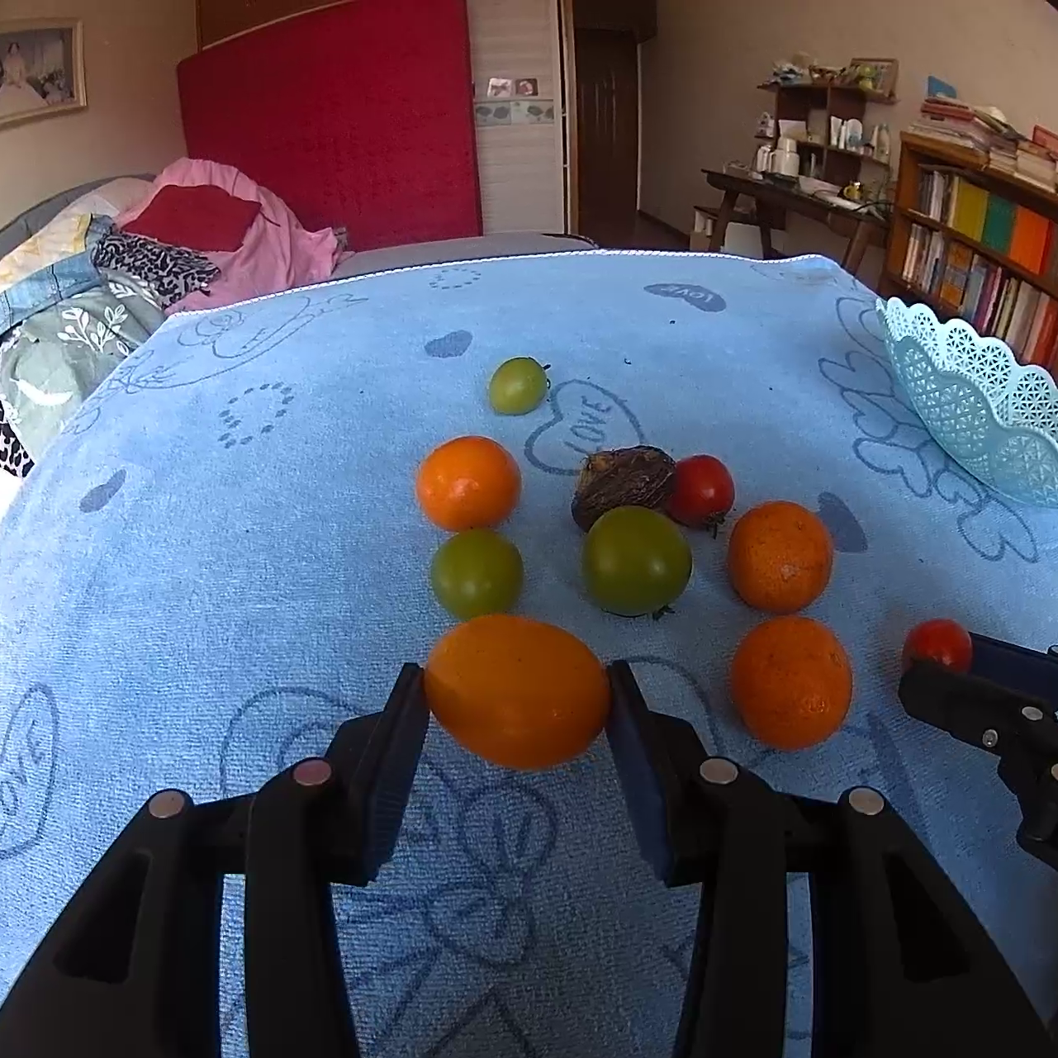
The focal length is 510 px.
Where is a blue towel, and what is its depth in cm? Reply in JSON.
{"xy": [206, 579], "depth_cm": 17.6}
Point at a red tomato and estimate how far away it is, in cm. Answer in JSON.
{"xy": [701, 501], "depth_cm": 18.0}
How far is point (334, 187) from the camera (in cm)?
223.5
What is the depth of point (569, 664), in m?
0.108
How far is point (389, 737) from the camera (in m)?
0.089
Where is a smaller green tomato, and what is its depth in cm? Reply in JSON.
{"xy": [518, 386], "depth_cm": 23.8}
